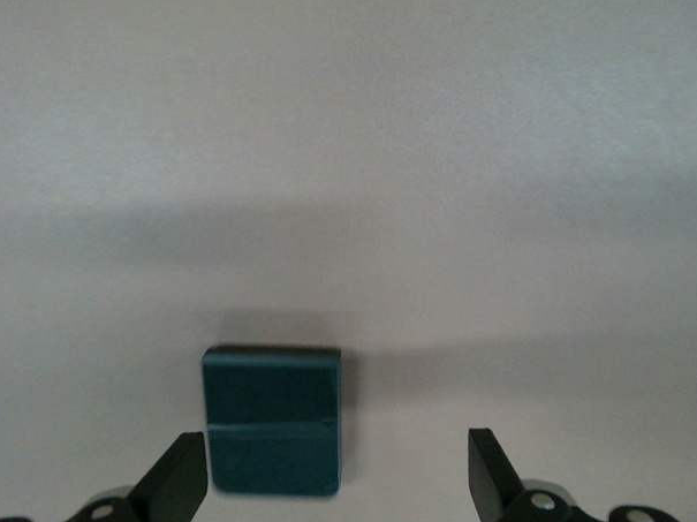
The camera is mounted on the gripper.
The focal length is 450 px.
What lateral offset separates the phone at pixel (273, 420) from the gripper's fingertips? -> 36 millimetres left, roughly.
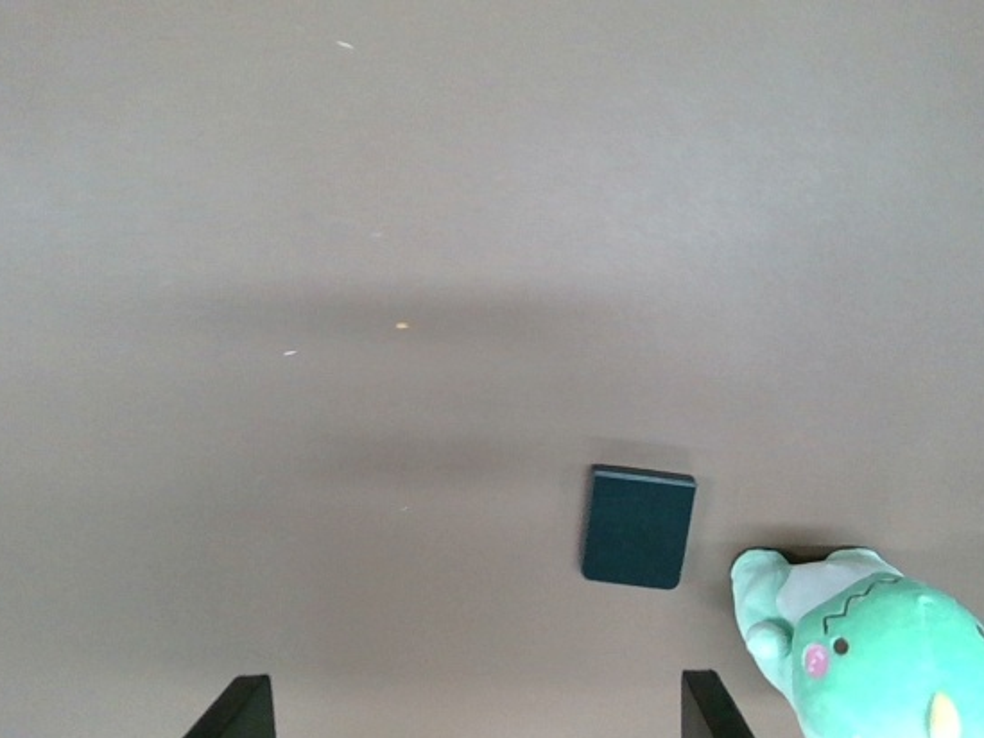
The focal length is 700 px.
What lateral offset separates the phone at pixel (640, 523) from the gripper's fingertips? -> 96 millimetres right, roughly.
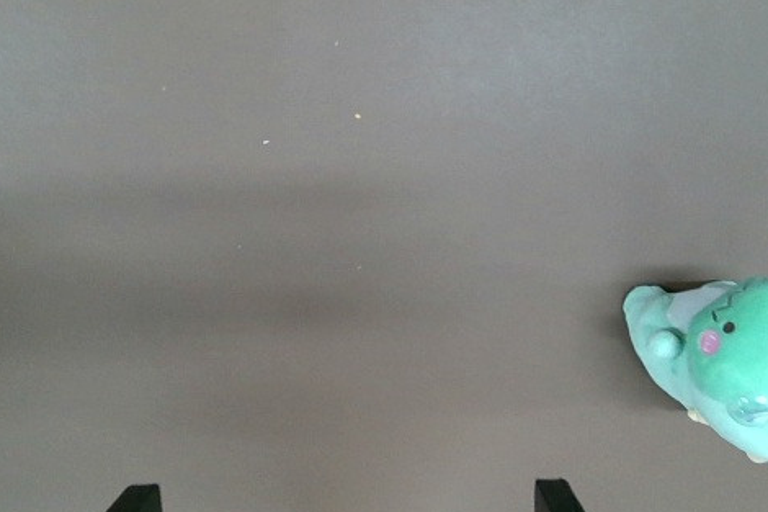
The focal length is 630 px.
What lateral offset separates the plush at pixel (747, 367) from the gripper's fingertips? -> 245 millimetres right, roughly.
